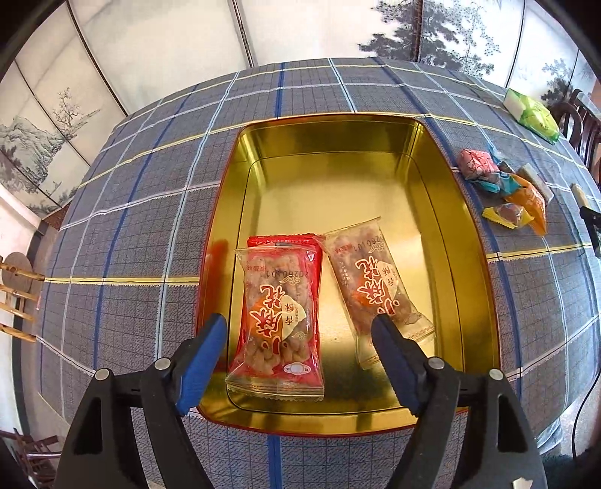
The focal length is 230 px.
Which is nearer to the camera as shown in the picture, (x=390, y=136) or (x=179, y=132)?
(x=390, y=136)

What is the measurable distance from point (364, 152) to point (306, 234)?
11.9 cm

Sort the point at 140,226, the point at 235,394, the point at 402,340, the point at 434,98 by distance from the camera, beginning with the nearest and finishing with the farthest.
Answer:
1. the point at 402,340
2. the point at 235,394
3. the point at 140,226
4. the point at 434,98

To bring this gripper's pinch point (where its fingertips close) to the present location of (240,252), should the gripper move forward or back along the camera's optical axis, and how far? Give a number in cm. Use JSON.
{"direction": "forward", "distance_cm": 2.1}

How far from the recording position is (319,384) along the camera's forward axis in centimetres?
12.0

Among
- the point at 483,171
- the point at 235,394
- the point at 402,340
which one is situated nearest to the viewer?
the point at 402,340

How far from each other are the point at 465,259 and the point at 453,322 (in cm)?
4.8

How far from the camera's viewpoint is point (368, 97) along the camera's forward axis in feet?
0.91

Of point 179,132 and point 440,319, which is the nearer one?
point 440,319

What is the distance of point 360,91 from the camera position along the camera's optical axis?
0.939 feet

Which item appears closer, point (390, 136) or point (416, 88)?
point (390, 136)

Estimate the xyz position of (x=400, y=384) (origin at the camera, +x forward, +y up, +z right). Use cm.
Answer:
(7.1, -4.9, 3.8)

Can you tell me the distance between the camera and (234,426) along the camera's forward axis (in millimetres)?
91

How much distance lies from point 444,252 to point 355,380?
12.3 cm

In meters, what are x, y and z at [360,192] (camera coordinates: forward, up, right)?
(0.201, 0.058, 0.056)

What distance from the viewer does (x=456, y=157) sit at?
0.20 metres

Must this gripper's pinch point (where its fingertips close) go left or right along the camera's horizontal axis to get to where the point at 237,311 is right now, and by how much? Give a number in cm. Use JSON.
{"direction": "left", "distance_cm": 4.5}

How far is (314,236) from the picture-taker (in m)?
0.17

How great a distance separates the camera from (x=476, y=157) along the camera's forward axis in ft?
0.58

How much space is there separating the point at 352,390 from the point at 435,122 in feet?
1.09

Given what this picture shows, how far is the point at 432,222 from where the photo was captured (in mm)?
179

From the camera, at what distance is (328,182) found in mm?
210

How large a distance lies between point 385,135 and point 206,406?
26.2 centimetres

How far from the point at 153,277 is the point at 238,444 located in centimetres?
16.5

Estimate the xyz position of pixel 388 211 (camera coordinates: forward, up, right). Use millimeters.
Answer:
(190, 39, 79)

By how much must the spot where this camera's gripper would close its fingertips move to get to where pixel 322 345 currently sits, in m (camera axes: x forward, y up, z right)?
(0.021, -0.028, 0.016)

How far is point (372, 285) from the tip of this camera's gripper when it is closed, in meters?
0.05
